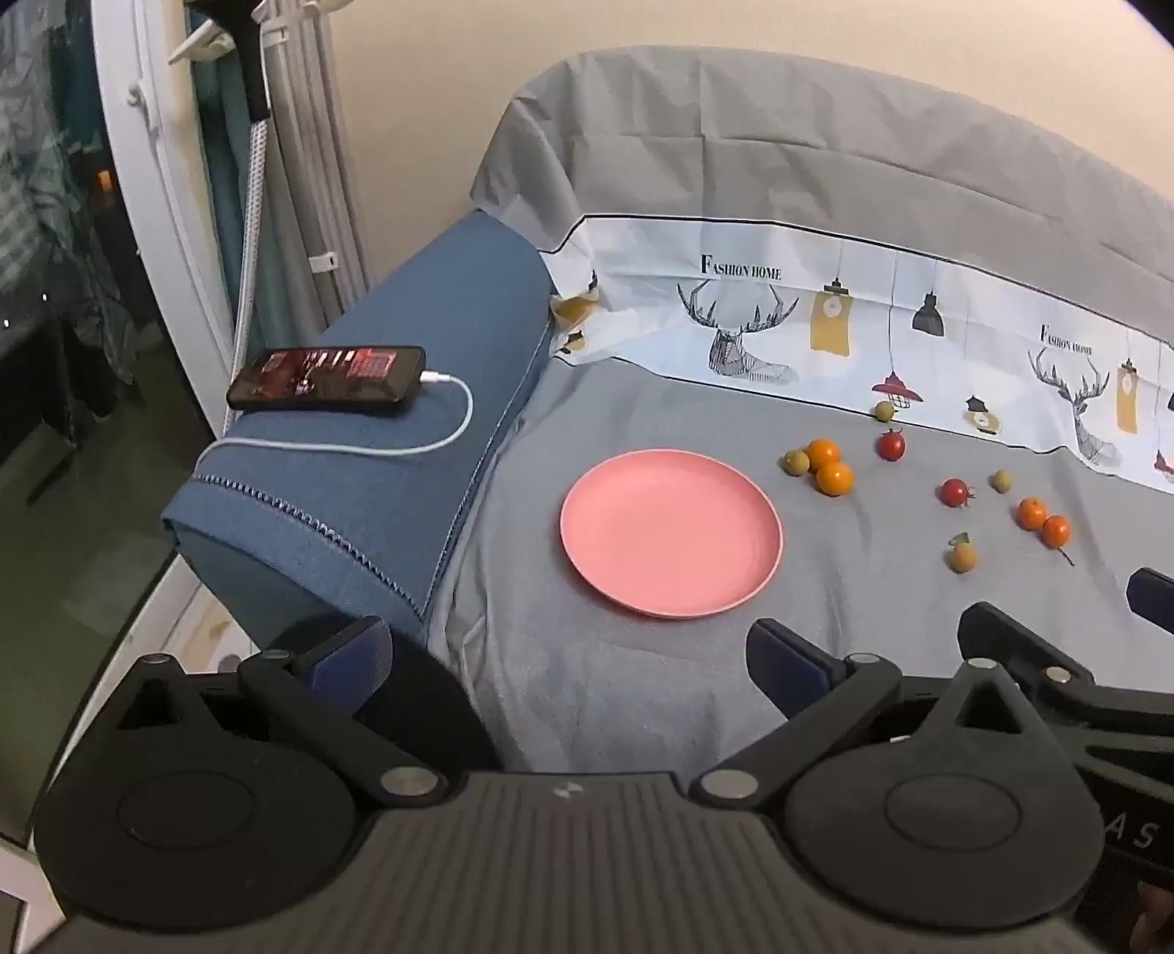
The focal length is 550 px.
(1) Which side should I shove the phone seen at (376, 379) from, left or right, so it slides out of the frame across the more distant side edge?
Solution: Left
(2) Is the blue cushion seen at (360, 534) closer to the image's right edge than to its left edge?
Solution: No
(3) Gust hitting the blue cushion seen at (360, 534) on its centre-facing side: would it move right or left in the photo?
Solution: Left
